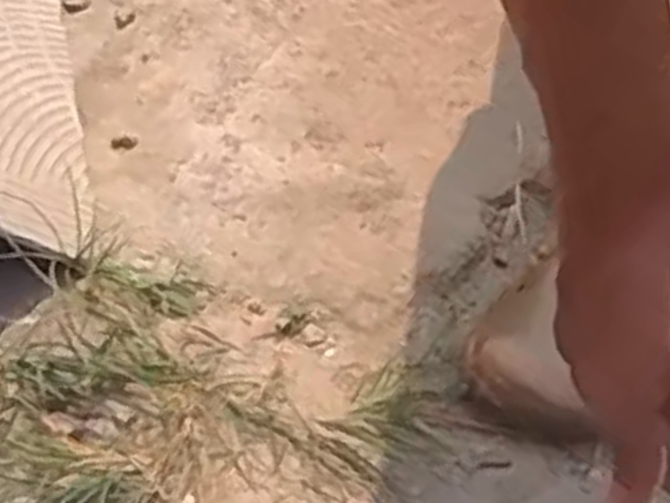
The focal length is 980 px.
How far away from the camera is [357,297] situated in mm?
692

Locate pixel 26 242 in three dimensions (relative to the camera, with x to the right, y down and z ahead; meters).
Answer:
(-0.208, -0.006, 0.647)

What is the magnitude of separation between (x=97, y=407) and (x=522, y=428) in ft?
0.903

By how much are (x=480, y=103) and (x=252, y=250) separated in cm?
21.2

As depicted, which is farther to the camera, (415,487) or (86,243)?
(86,243)

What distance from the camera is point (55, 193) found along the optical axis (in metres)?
0.691

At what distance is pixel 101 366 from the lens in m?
0.639

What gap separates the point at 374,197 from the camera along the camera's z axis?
73.1cm

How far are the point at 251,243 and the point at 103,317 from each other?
0.122 meters

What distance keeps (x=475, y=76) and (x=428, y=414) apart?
0.936 ft

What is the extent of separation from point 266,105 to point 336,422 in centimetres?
27.9

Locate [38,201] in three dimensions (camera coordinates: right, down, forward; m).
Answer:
(-0.207, -0.035, 0.673)

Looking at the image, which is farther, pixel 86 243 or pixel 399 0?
pixel 399 0

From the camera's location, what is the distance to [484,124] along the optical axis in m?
0.756

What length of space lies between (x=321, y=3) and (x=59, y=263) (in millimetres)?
333

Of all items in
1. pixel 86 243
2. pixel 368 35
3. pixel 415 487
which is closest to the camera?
pixel 415 487

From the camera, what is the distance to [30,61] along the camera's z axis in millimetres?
776

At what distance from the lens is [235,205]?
2.412ft

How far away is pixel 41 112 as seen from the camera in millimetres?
749

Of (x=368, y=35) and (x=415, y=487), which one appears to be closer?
(x=415, y=487)

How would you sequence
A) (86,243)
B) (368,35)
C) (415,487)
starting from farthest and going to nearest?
1. (368,35)
2. (86,243)
3. (415,487)

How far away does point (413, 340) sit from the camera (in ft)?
2.222

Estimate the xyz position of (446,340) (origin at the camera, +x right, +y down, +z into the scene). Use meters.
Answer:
(0.075, 0.061, 0.680)
